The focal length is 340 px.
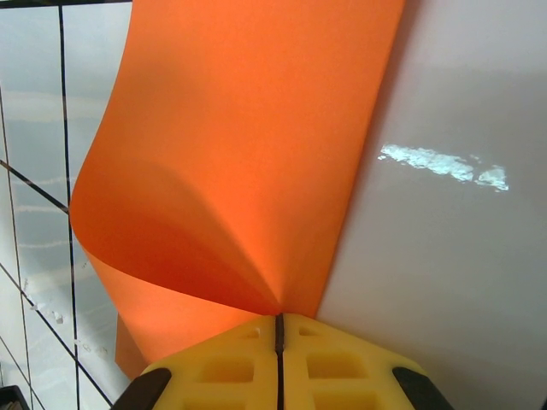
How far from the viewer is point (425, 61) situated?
62mm

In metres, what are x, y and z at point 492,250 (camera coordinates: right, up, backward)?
(0.040, -0.008, -0.061)

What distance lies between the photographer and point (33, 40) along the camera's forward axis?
0.172m

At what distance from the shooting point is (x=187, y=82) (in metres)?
0.099

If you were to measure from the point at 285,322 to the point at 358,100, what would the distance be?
54 mm

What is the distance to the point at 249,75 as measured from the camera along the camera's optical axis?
85 mm

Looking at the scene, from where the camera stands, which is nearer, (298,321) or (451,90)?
(451,90)

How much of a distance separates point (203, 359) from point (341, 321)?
3.5cm

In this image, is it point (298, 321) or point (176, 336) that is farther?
point (176, 336)

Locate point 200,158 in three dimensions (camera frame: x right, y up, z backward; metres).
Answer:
(-0.021, 0.015, -0.099)

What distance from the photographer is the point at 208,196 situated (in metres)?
0.099

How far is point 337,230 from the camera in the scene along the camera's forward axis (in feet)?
0.259

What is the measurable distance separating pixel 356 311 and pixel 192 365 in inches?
1.53

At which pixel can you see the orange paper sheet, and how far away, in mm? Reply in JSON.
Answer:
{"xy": [248, 163], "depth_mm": 90}

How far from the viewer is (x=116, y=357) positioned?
172 millimetres

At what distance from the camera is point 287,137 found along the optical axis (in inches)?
3.21

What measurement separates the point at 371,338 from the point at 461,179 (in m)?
0.041
